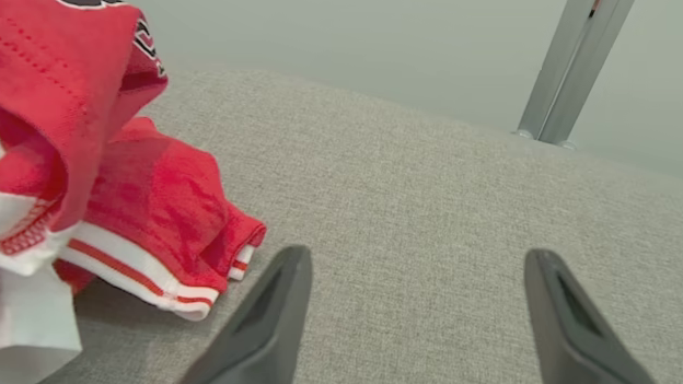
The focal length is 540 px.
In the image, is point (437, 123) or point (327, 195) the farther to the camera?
point (437, 123)

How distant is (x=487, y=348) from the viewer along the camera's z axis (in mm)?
222

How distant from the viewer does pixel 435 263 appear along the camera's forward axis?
0.262m

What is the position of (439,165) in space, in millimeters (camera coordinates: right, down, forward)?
(65, -17, 344)

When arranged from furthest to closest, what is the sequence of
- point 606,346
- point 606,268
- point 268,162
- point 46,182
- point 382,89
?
point 382,89, point 268,162, point 606,268, point 46,182, point 606,346

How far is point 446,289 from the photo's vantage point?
249 millimetres

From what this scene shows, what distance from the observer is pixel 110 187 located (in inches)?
8.12

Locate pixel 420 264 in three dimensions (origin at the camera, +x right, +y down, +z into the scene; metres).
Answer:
(0.040, 0.036, 0.261)

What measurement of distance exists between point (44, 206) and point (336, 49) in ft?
2.053

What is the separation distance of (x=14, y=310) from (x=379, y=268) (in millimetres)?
147

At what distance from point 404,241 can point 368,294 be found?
45mm

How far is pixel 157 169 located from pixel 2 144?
0.075 metres

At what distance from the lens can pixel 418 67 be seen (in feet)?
2.348

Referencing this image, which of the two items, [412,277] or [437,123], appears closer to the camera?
[412,277]

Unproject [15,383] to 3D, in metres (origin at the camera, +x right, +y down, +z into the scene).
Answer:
(-0.106, 0.063, 0.179)

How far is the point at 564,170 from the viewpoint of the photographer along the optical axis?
377 millimetres

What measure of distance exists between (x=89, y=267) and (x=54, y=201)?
0.190 ft

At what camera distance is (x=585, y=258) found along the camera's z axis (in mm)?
282

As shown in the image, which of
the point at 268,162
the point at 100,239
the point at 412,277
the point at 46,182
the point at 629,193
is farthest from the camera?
the point at 629,193

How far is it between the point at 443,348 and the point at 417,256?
2.24 inches

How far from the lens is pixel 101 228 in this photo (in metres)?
0.197

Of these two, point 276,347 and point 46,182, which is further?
point 46,182

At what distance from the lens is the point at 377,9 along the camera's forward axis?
69.0 cm
